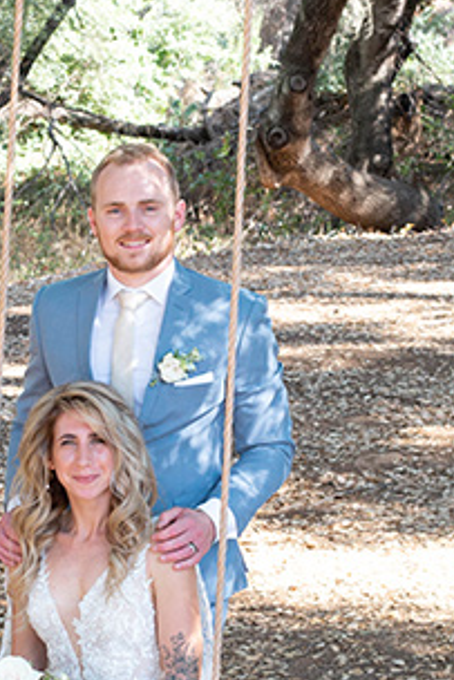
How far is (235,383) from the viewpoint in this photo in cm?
346

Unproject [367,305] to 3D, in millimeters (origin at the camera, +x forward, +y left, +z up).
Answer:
(10042, -842, 206)

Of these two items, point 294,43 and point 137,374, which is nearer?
point 137,374

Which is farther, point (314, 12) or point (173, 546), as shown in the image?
point (314, 12)

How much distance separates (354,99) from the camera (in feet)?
49.2

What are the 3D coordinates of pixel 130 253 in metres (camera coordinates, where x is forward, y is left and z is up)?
(3.37, 0.20, 0.17)

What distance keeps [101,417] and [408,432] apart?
4.75 metres

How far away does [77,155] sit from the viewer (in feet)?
57.2

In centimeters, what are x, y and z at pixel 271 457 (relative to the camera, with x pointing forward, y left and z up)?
(343, -9, -24)

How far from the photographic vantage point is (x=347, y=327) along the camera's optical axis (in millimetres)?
9524

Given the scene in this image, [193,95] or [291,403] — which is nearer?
[291,403]

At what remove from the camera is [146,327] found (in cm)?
346

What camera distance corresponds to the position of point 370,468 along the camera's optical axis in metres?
7.42

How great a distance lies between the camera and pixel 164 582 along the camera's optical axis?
10.8 ft

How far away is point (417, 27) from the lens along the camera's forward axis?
20160mm

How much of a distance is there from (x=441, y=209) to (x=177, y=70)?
6.69 m

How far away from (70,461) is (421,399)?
17.1ft

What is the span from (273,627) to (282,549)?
31.7 inches

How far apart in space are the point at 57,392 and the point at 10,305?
7283mm

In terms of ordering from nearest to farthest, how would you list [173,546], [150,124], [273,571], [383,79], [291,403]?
[173,546] < [273,571] < [291,403] < [383,79] < [150,124]

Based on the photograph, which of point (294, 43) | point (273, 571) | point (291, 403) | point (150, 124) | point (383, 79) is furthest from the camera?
point (150, 124)

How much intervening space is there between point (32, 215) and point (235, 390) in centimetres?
1310

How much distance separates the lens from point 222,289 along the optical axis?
138 inches
